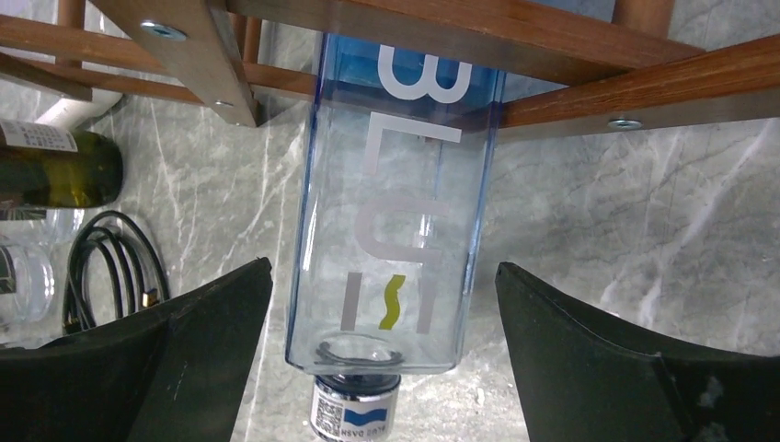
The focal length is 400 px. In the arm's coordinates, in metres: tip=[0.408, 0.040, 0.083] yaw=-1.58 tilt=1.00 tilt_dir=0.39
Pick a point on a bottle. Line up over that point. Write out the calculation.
Bottle: pixel (61, 166)
Going straight down, the gripper lands at: (381, 269)
Error right in the image ≈ -0.331 m
Error up in the image ≈ 0.066 m
Image right, in the arm's axes = (cos(yaw), sin(yaw)) = (cos(-1.58), sin(-1.58)) = (-0.009, -1.000)
Image up, in the arm's axes = (-sin(yaw), cos(yaw)) = (1.000, -0.009)
Move = error right * image right + error up * image up = -0.331 * (-0.009, -1.000) + 0.066 * (1.000, -0.009) = (0.069, 0.330) m
Target = tip + move = (0.408, 0.040) + (0.069, 0.330) = (0.477, 0.370) m
Length of the move = sqrt(0.069^2 + 0.330^2) = 0.337 m
Already lined up (within 0.02 m)? 0.337 >= 0.02, so no
